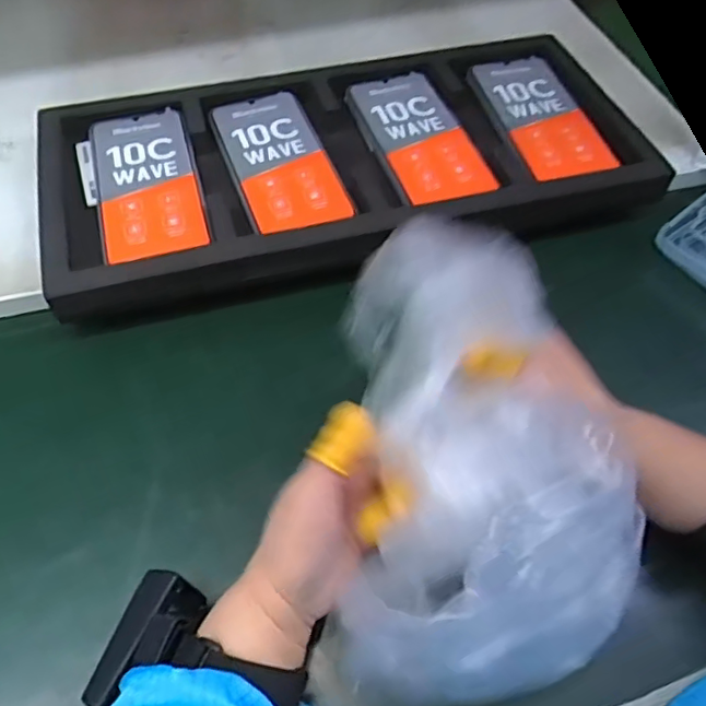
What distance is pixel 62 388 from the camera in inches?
17.35

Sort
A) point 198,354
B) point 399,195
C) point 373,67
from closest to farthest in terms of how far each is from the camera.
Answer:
1. point 198,354
2. point 399,195
3. point 373,67

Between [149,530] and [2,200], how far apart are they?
1.020ft

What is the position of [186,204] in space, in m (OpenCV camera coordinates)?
(-0.128, -0.113, 0.487)

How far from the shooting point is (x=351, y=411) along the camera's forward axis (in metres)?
0.319

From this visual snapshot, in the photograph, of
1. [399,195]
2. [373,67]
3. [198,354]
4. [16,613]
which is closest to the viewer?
[16,613]

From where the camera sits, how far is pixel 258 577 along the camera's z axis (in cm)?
30.9

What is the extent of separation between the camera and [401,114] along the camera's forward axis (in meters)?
0.549

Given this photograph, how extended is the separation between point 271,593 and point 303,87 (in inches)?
16.93

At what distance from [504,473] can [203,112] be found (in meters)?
0.414

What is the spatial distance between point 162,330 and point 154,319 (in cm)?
1.2

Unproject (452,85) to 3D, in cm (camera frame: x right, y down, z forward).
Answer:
(8.9, -23.8, 56.7)

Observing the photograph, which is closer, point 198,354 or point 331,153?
point 198,354

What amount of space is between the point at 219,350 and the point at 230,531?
0.124m

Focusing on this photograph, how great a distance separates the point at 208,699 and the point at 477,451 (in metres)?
0.158

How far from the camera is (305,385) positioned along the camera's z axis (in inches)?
15.80

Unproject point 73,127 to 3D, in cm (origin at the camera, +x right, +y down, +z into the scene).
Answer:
(-23.6, -19.1, 53.7)

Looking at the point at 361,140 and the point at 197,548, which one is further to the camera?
the point at 361,140

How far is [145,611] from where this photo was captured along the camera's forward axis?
12.76 inches

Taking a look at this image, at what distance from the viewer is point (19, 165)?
21.36 inches

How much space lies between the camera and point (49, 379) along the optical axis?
1.454 ft

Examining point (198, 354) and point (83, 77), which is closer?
point (198, 354)

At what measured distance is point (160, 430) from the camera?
1.407ft
